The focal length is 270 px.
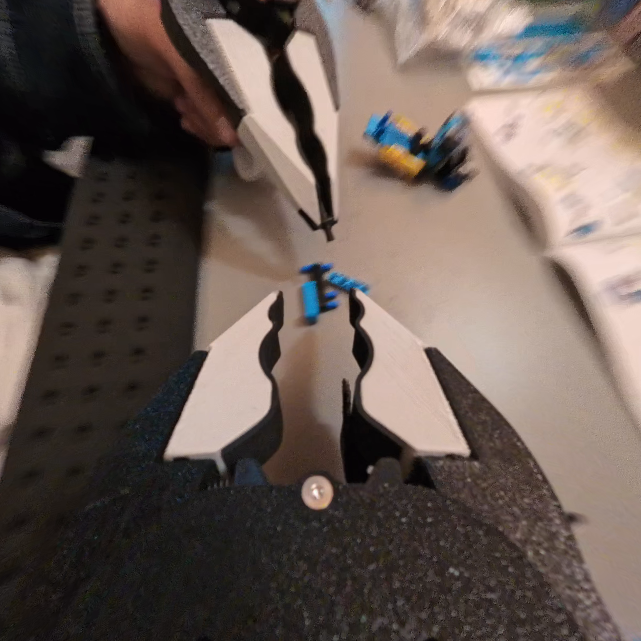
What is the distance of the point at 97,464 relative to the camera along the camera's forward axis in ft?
0.477

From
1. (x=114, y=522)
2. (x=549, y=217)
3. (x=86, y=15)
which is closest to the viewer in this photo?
(x=114, y=522)

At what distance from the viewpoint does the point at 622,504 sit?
0.154 metres

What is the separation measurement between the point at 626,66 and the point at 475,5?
0.636 feet

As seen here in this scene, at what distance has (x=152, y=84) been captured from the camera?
18.9cm

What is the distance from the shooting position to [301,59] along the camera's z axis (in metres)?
0.149

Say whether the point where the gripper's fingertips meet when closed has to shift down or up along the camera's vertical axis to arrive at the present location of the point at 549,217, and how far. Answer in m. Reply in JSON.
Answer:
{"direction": "up", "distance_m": 0.065}

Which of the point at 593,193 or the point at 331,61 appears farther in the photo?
the point at 593,193

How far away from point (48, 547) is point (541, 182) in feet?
1.304

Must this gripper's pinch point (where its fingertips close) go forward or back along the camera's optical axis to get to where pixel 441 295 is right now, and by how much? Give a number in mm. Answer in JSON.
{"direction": "forward", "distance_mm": 51}

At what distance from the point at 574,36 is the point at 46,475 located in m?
0.644

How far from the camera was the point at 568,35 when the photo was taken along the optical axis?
32.3 cm

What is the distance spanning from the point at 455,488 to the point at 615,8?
0.604m

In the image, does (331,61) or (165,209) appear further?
(165,209)

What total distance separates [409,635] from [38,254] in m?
0.395

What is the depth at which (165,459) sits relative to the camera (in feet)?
0.201

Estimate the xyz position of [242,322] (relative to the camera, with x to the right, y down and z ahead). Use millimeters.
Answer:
(-31, 1, 108)

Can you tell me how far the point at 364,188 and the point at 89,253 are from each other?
22.1 centimetres

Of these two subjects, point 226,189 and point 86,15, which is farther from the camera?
point 226,189

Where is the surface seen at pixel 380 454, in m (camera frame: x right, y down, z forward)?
(0.015, 0.035, 0.070)

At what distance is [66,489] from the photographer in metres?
0.142

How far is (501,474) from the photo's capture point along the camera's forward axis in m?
0.058

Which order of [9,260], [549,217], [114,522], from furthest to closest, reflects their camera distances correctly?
[9,260] > [549,217] > [114,522]

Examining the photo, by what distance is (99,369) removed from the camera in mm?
163

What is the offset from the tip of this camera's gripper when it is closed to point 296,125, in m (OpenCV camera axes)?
(-0.014, -0.106, 0.014)

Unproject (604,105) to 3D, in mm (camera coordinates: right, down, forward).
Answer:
(294, -222, 279)

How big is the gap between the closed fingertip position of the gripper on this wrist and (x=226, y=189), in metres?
0.156
